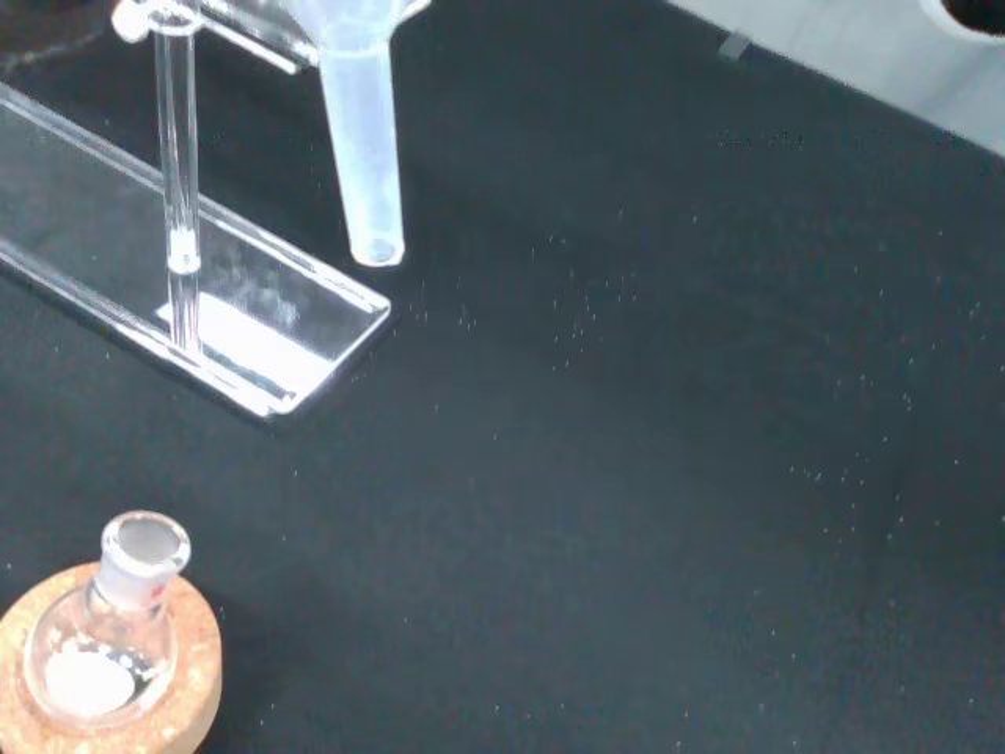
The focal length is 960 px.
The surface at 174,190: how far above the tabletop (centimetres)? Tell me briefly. It's 5.4 cm up.
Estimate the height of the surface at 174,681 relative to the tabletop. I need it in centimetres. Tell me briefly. It's 3.0 cm up.
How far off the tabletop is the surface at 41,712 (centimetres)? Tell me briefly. It's 3.0 cm up.
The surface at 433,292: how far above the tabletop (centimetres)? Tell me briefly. Its height is 0.0 cm.
